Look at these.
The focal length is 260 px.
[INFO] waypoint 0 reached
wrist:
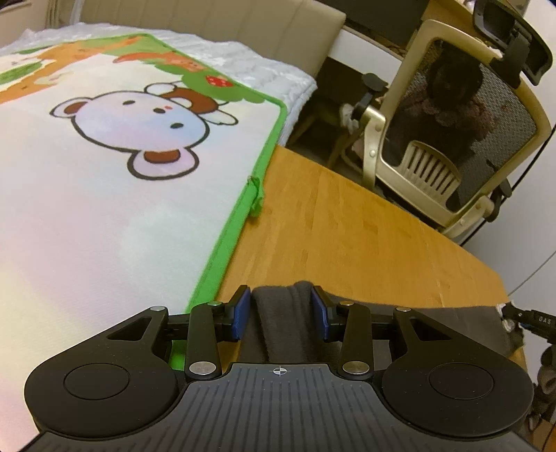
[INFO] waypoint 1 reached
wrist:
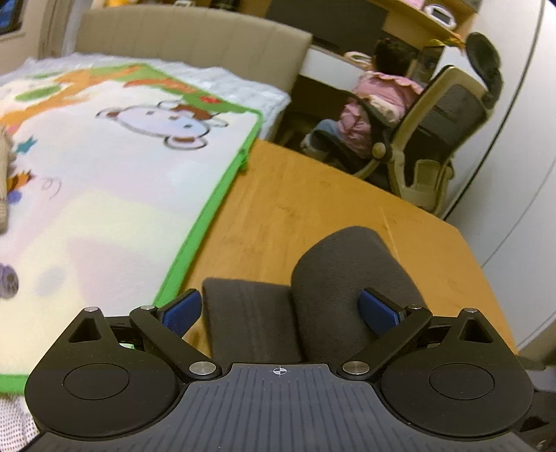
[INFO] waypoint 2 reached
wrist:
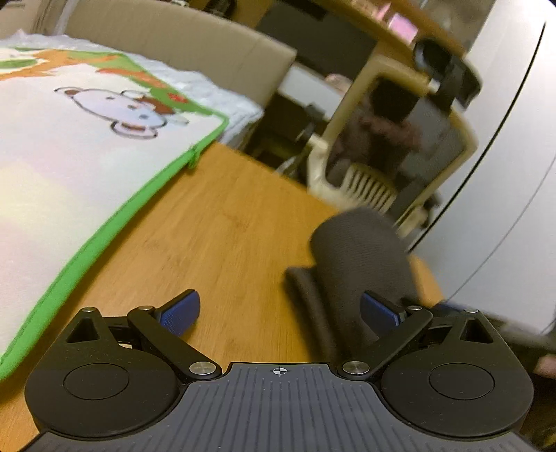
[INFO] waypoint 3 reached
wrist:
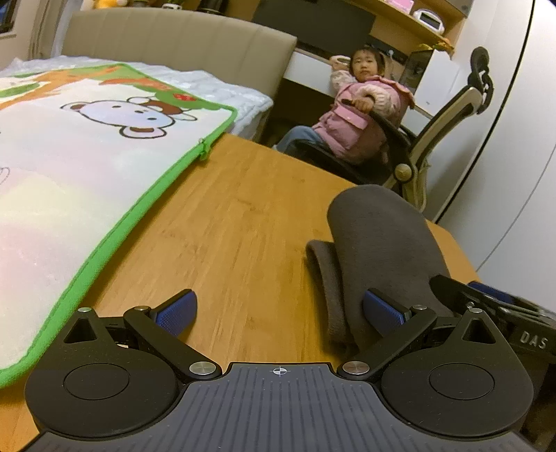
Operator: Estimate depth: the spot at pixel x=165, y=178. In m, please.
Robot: Roughly 0.246 metres.
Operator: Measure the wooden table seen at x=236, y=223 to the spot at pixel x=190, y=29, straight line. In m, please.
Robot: Roughly 1.330 metres.
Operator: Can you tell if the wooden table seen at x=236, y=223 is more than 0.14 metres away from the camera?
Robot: Yes.
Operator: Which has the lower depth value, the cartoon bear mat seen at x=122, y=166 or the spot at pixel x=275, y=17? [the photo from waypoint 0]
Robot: The cartoon bear mat seen at x=122, y=166.
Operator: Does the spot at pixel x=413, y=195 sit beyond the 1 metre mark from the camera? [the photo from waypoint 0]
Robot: No.
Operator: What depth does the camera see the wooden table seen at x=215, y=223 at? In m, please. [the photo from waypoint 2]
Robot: Roughly 0.272 metres.
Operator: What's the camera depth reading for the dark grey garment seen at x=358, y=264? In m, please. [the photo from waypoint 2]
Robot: Roughly 0.171 metres.
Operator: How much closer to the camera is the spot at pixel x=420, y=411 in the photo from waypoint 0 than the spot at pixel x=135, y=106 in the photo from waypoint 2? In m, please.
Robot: 0.339 metres.
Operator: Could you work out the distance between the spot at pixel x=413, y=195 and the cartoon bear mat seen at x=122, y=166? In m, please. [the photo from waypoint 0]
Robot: Roughly 0.731 metres.
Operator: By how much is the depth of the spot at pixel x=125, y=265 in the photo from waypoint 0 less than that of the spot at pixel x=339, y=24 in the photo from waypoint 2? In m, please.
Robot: 1.179 metres.
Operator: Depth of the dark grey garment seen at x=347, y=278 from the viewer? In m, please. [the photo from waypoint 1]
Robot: Roughly 0.152 metres.
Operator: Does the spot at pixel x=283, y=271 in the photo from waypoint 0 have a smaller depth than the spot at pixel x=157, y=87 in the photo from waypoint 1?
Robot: Yes.
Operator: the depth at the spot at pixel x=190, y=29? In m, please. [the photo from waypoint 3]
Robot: Roughly 0.984 metres.
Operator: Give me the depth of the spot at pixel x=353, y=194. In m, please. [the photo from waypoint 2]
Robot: Roughly 0.858 metres.
